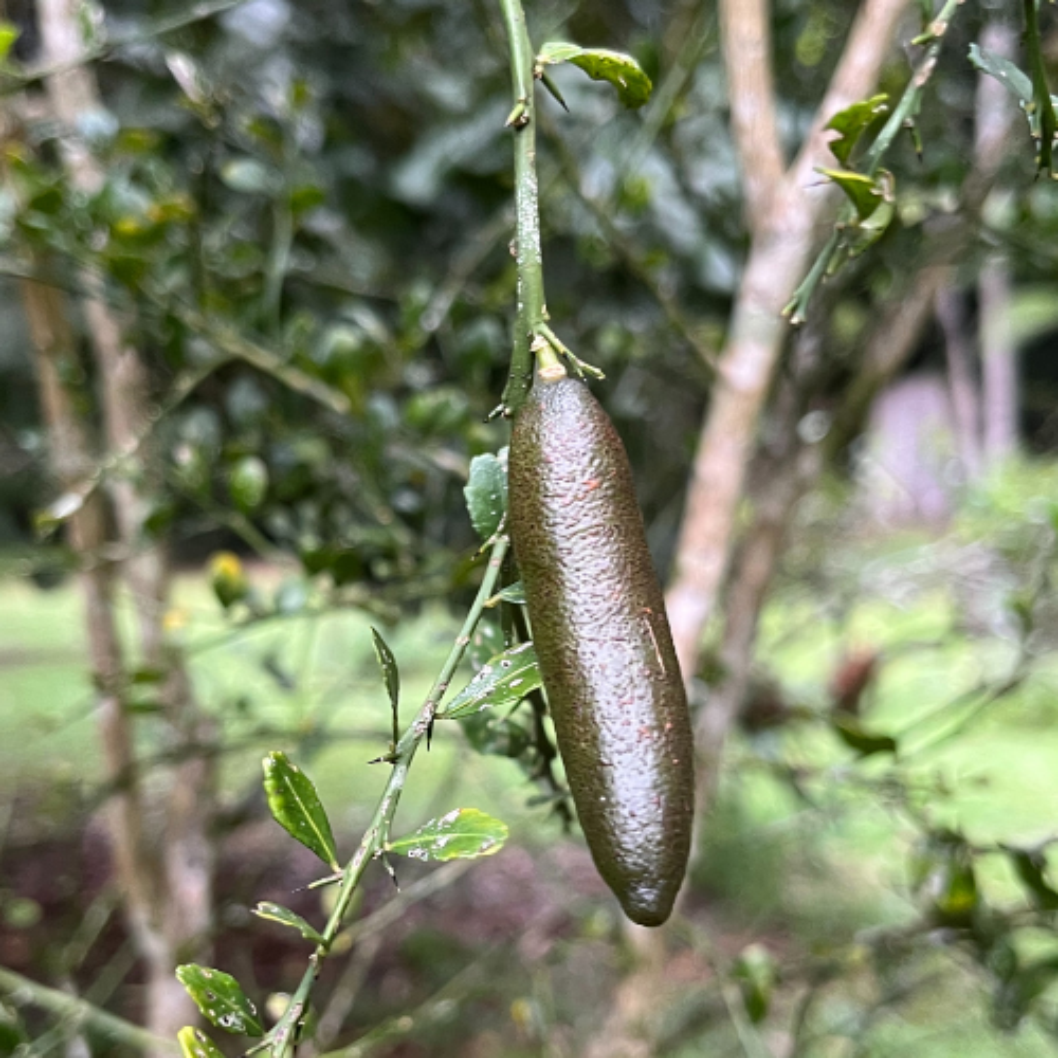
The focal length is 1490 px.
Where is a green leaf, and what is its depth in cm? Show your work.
Location: (453, 836)
Endpoints: (386, 849), (506, 828)
Size in pixels = √((506 − 386)² + (849 − 828)²) = 122 px
Real size ≈ 1.9 cm
Distance = focal length × real size / size in pixels = 1490 × 1.9 / 122 = 23.2 cm
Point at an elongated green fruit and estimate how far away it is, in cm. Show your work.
Location: (602, 646)
Endpoints: (538, 375), (661, 921)
Size in pixels = √((661 − 538)² + (921 − 375)²) = 560 px
Real size ≈ 8.4 cm
Distance = focal length × real size / size in pixels = 1490 × 8.4 / 560 = 22.4 cm
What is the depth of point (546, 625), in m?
0.223
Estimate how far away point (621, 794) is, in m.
0.220
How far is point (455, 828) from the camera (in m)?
0.232
